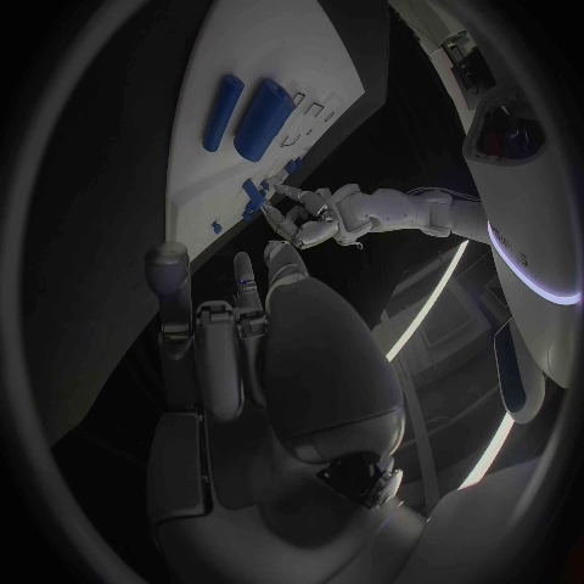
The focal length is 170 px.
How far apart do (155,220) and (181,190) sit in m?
0.037

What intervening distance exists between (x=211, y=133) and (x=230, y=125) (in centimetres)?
3.3

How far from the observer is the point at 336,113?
24.6cm

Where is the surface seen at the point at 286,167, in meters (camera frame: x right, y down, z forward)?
(-0.003, -0.213, 0.314)

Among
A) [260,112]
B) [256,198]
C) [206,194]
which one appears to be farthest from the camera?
[256,198]

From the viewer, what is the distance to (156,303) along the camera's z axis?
0.968 feet

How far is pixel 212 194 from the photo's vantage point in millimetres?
163

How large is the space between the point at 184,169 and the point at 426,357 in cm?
325.4

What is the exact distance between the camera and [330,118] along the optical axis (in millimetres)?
247

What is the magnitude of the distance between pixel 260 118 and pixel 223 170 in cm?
8.1

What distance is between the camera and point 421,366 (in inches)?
81.53

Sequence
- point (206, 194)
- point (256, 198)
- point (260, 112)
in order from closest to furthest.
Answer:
point (260, 112), point (206, 194), point (256, 198)

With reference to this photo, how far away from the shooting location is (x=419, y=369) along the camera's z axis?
82.03 inches

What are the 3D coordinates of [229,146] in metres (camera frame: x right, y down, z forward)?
(-0.060, -0.118, 0.135)

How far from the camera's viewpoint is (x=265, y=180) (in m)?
0.317

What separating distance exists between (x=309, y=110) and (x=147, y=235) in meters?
0.211

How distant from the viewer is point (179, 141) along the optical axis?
0.080 metres

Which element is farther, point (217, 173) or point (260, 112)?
point (217, 173)

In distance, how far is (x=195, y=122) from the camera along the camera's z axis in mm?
78

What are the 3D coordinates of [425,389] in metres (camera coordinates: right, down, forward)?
(2.253, 1.303, 1.922)

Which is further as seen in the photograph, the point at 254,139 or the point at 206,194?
the point at 206,194

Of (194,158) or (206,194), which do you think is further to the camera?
(206,194)
